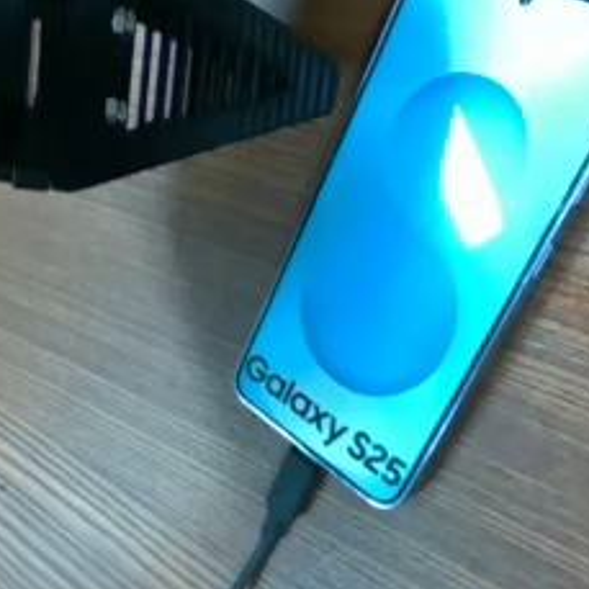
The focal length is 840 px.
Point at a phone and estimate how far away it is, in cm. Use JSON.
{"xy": [515, 55], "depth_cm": 21.1}
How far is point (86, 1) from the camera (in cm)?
18.4
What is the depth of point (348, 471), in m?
0.25
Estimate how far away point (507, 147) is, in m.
0.21
